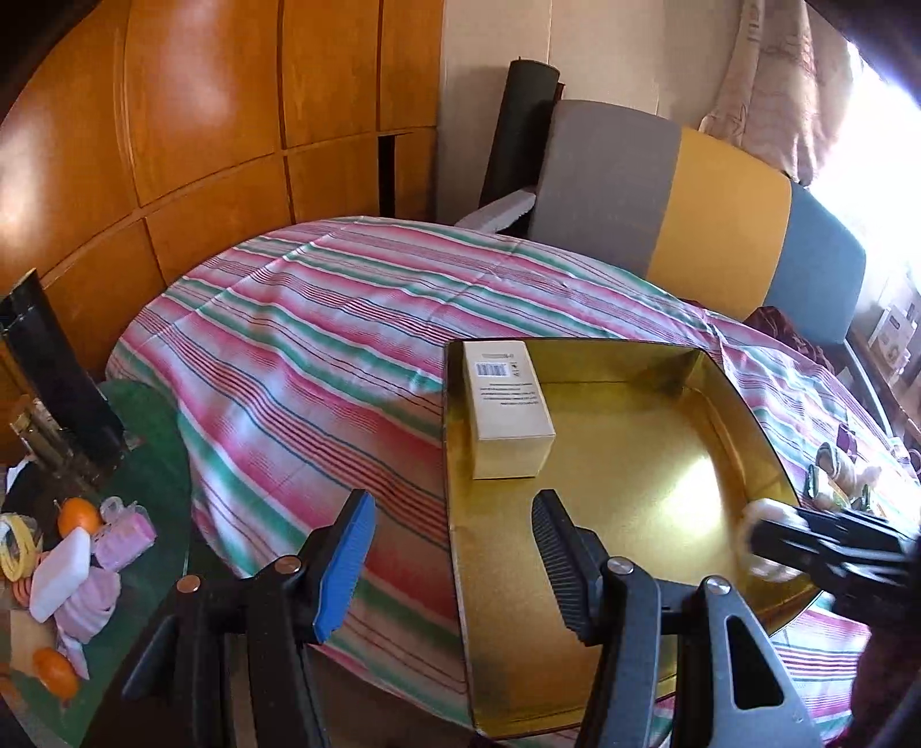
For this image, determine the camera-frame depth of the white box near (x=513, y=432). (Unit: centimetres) 22
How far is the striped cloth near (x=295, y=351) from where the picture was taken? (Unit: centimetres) 35
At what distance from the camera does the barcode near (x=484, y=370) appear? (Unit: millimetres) 259
